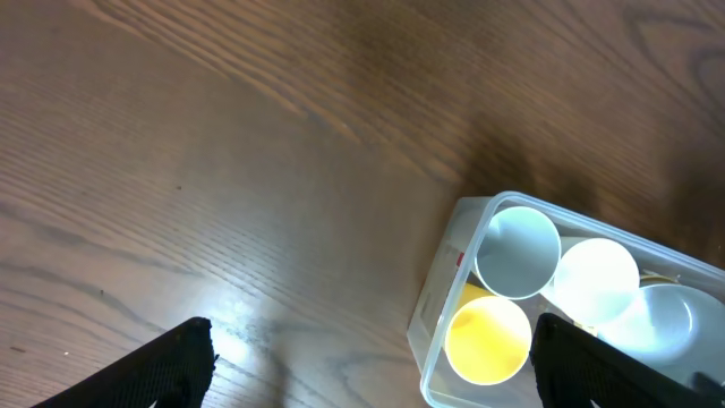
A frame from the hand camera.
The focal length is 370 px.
Q: What's the range from the camera to the container at 436,306?
A: 0.316 m
Q: Okay, the point at 530,298 versus the point at 93,317: which one's closer to the camera?
A: the point at 93,317
Q: How far is the point at 423,299 from where the picture was taken?
A: 0.372 m
Q: What's the camera depth reading for the point at 512,137?
A: 0.386 m
Q: Guess how far the point at 88,26 is from the lens.
A: 0.322 m
